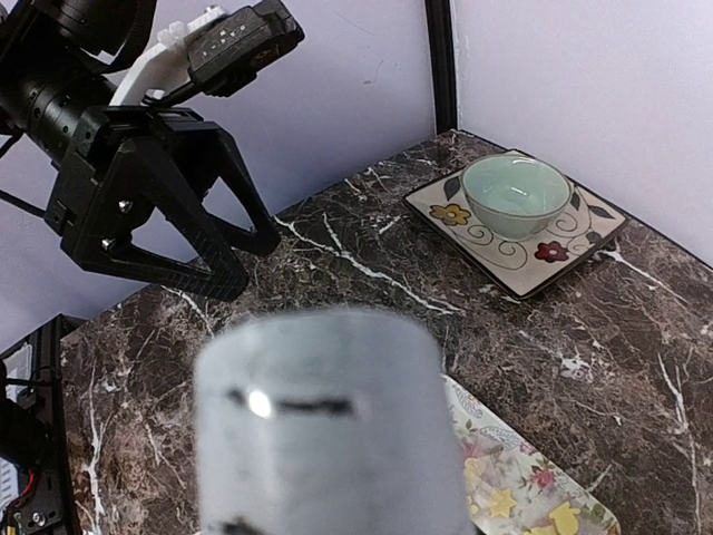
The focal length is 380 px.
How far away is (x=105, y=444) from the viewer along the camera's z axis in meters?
0.30

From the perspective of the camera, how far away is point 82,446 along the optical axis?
0.30m

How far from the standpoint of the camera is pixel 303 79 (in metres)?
0.48

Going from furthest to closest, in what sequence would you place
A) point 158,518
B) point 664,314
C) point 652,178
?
1. point 652,178
2. point 664,314
3. point 158,518

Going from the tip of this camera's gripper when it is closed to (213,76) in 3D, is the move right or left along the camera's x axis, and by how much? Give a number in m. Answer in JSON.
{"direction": "left", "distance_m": 0.060}

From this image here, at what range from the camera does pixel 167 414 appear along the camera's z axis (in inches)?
12.64

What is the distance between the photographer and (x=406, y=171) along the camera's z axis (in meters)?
0.54

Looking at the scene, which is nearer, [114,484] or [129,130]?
[129,130]

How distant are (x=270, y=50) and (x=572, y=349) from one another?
12.89 inches

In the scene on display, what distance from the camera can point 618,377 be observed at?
0.27 meters

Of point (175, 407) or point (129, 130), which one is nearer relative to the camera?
point (129, 130)

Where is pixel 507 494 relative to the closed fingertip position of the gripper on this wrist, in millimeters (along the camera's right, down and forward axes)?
(114, 109, 129)

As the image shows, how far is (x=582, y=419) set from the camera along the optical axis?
251 millimetres

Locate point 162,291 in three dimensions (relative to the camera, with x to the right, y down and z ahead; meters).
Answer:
(-0.234, 0.029, 0.447)

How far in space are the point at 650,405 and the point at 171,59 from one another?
0.41 meters

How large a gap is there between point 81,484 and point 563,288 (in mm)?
522

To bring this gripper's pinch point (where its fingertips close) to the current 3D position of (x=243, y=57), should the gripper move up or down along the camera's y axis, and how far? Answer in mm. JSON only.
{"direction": "up", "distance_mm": 145}

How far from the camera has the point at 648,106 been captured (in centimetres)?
32.7

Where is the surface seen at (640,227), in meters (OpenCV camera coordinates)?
(0.368, -0.051, 0.380)

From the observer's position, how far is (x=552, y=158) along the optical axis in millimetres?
507

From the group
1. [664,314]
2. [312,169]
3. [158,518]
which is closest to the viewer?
[158,518]

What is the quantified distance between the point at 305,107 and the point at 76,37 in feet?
1.26

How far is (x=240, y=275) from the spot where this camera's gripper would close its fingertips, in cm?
9.7

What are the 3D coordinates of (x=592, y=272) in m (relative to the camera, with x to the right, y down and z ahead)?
(0.263, 0.005, 0.351)

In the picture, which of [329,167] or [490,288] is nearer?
[490,288]

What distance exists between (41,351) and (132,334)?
0.17m

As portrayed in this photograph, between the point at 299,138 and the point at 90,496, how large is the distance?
0.52 metres
